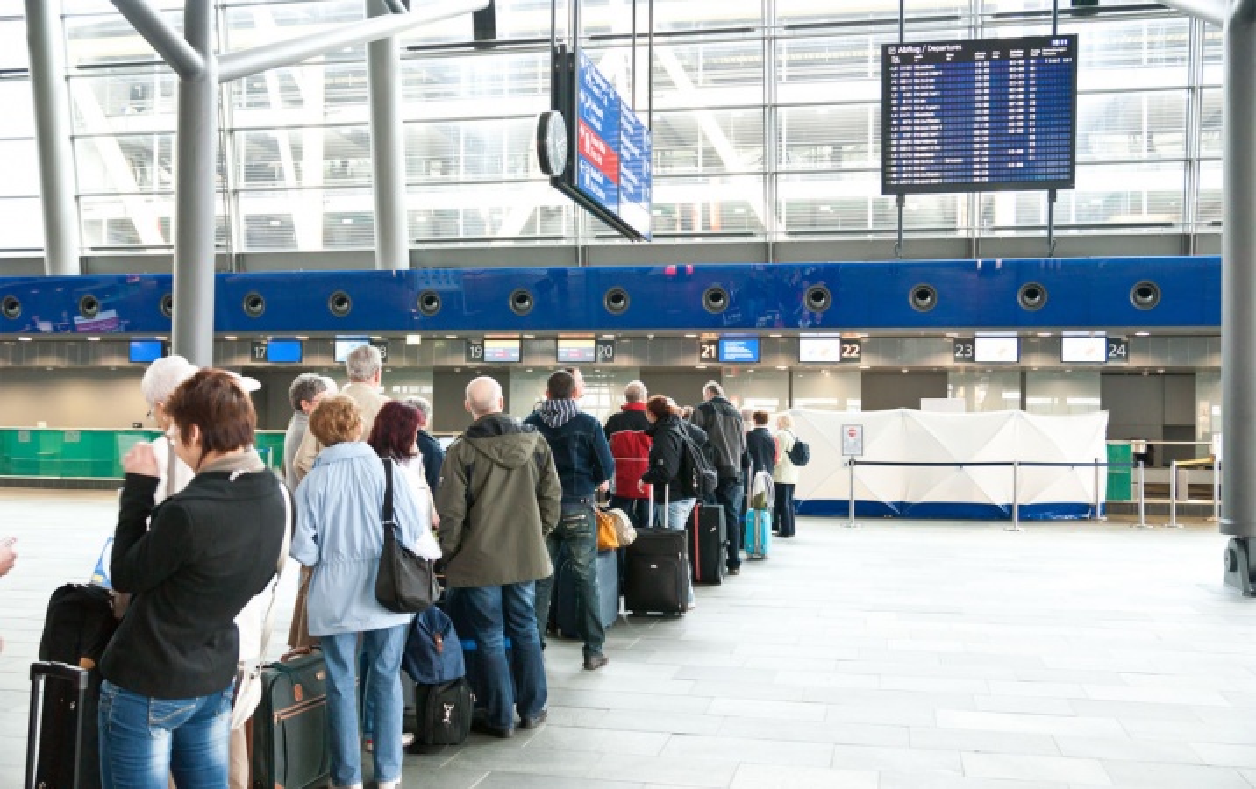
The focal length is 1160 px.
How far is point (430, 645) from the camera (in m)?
5.336
